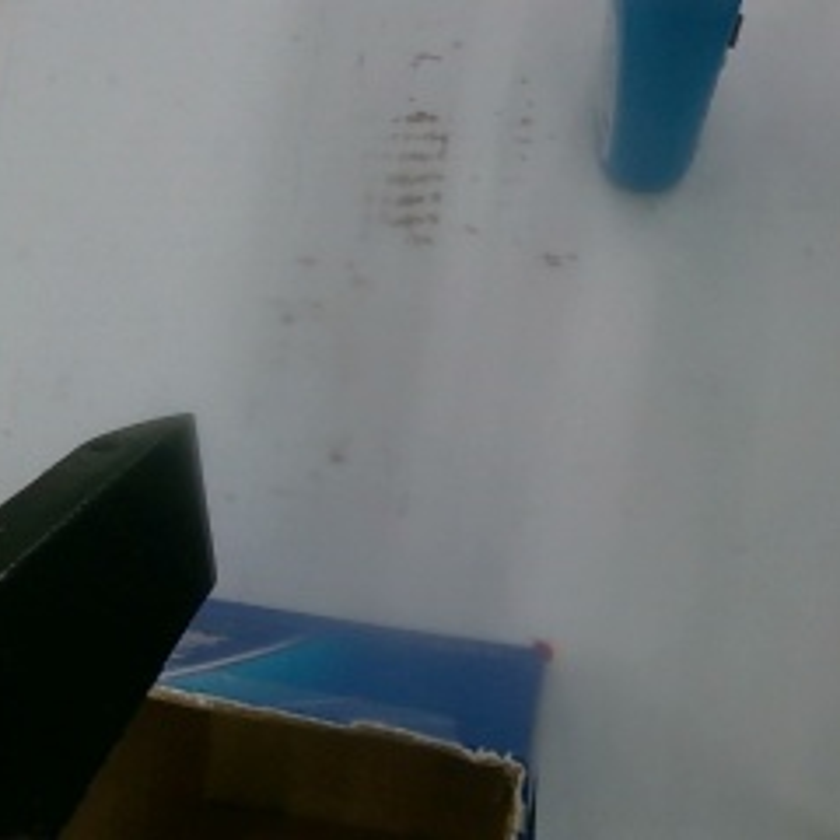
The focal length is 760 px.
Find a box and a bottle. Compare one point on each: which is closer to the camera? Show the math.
Box: pixel (358, 761), depth ~ 35.9 cm
Bottle: pixel (673, 36), depth ~ 26.3 cm
Depths: 26.3 < 35.9
Answer: bottle
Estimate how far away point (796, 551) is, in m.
0.352
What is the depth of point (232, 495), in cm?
38.2
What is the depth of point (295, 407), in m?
0.384
